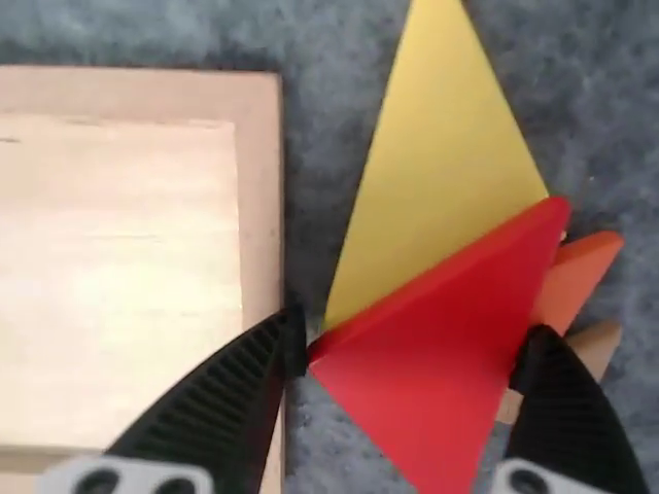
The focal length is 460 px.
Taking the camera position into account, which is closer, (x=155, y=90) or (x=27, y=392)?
(x=155, y=90)

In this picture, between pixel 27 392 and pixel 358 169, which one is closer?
pixel 358 169

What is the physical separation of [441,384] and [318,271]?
4.0cm

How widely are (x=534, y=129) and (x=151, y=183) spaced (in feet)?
0.294

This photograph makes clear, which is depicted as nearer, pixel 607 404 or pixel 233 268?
pixel 607 404

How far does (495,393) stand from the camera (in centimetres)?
11.0

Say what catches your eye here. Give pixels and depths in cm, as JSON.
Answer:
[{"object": "red triangle", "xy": [443, 355], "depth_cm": 10.6}, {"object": "yellow triangle", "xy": [443, 175], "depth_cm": 10.2}]

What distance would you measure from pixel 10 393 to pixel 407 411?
0.113 metres

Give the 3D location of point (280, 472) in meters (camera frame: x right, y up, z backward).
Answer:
(-0.017, -0.064, -0.133)

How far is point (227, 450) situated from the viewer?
0.264 feet

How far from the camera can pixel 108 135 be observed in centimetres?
10.7

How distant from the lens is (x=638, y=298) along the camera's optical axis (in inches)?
4.67

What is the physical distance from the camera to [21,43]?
0.343 ft

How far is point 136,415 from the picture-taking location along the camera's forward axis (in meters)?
0.133

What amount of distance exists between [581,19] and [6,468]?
0.189 m

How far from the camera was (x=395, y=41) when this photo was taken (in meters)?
0.101

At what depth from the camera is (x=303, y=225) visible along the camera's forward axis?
0.115 m

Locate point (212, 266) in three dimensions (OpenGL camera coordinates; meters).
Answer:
(-0.032, -0.005, -0.117)
